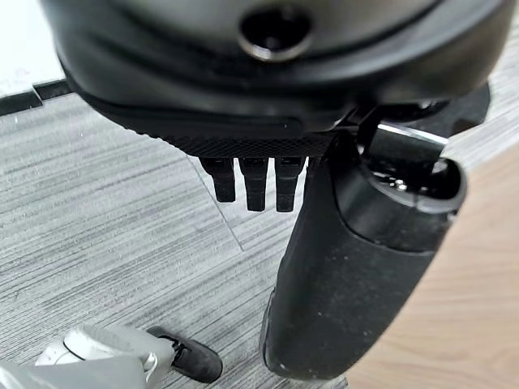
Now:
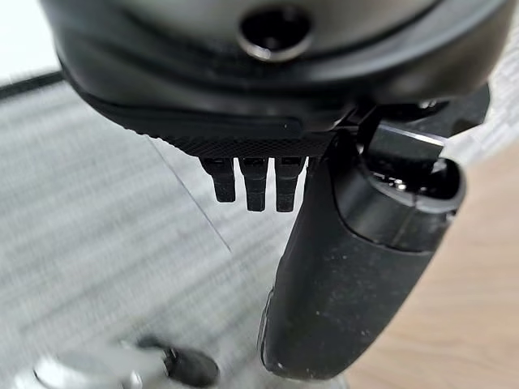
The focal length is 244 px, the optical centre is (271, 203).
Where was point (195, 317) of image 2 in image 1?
[203, 311]
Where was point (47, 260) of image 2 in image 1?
[76, 244]
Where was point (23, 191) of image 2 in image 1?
[62, 180]
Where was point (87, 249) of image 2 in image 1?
[112, 236]
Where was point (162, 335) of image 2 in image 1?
[172, 325]
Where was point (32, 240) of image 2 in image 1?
[64, 224]
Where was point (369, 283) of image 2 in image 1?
on the gripper
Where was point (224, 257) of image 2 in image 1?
[235, 254]
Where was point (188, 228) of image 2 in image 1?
[205, 225]
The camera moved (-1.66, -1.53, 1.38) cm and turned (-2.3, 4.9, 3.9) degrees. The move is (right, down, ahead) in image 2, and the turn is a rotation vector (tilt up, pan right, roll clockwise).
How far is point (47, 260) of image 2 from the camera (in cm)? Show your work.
Match in image 1: (76, 244)
Lens distortion: small
Without the rotation = (76, 244) rotated by (2.3, -4.9, -3.9) degrees = (44, 252)
Parallax in y = 252 - 260 = -8 px, too small to triangulate
Depth by eye ≈ 49.8 cm
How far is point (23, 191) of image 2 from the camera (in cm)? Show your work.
Match in image 1: (62, 180)
Lens distortion: small
Without the rotation = (62, 180) rotated by (2.3, -4.9, -3.9) degrees = (20, 184)
Parallax in y = 184 - 191 = -7 px, too small to triangulate
Depth by eye ≈ 52.1 cm
